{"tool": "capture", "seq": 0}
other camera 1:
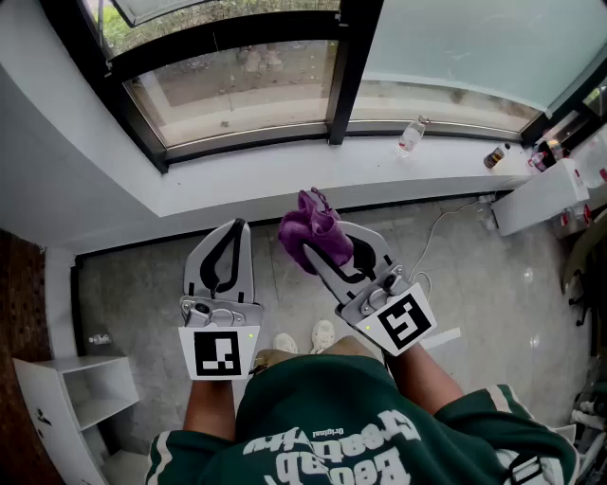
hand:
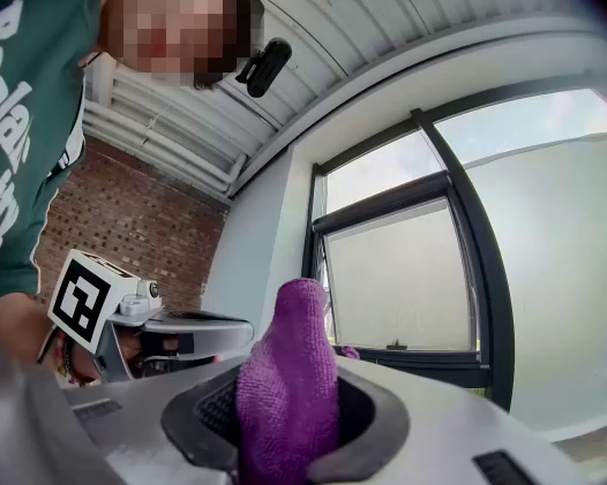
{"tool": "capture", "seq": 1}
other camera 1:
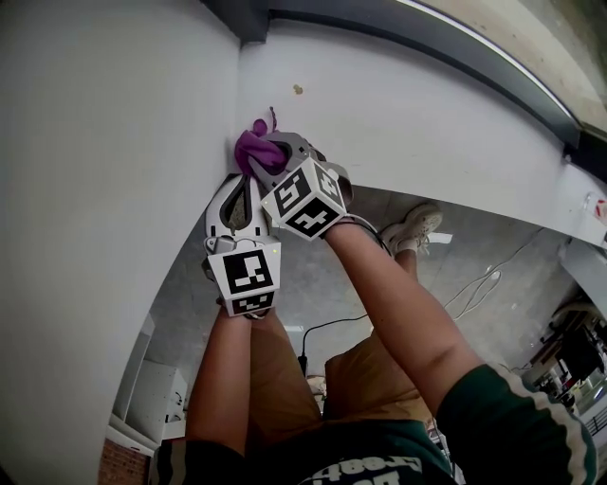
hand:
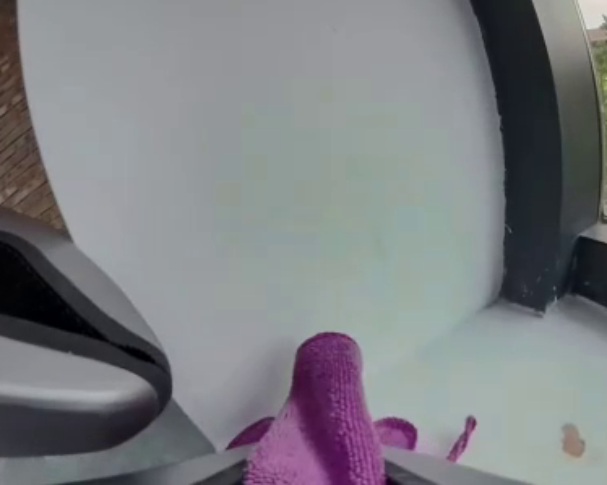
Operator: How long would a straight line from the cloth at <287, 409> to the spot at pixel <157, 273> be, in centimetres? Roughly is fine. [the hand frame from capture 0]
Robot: 166 cm
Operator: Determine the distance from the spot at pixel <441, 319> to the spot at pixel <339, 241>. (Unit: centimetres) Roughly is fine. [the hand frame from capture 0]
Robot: 71 cm
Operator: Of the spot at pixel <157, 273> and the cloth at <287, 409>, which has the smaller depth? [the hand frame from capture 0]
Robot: The cloth at <287, 409>
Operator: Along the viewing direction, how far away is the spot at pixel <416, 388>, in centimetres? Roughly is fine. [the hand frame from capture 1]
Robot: 12 cm
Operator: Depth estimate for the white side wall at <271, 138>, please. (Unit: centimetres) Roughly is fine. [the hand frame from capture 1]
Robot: 11 cm
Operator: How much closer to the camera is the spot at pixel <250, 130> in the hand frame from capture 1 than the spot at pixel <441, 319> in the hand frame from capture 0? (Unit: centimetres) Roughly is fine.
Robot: 55 cm
